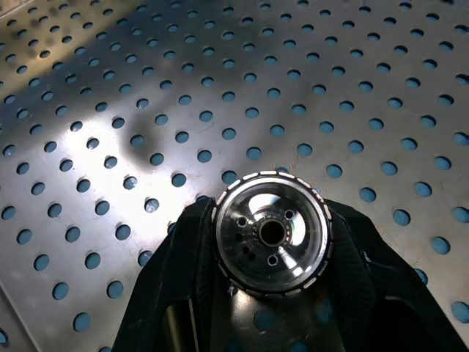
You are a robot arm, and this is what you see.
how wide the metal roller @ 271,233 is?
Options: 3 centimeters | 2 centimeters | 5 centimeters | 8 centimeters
3 centimeters

